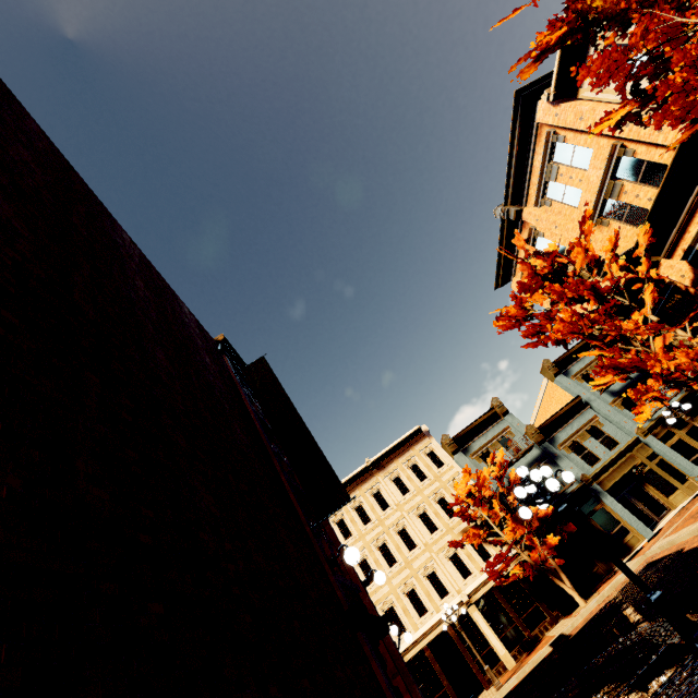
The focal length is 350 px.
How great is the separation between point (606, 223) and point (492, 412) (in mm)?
14709

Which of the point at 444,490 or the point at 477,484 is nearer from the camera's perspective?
the point at 477,484

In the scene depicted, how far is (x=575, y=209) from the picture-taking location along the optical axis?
17.1 m

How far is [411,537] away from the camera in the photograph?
75.9 ft

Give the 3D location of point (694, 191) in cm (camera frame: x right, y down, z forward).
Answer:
(1273, -581, 1288)

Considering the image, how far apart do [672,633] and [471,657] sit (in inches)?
625

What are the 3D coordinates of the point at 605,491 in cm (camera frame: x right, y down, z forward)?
(1648, 913, 2239)

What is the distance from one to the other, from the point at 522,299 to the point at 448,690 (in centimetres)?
2045

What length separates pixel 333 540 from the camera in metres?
9.49

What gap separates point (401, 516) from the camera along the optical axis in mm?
23906

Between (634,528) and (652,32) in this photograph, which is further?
(634,528)

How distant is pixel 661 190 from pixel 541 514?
17003mm

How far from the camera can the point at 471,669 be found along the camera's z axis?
19.5m

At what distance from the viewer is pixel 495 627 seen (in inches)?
762

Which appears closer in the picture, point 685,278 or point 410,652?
point 685,278

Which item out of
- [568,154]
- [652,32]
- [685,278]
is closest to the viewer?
[652,32]

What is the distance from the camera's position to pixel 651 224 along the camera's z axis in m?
14.1

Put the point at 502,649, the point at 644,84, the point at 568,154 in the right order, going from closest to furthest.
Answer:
the point at 644,84 < the point at 568,154 < the point at 502,649

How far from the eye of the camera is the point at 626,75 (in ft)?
21.8

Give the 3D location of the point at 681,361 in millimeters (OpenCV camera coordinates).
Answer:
(10631, 401, 11172)

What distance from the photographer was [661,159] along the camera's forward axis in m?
13.1

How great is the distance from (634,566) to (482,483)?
7476 mm

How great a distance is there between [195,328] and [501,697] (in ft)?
64.5
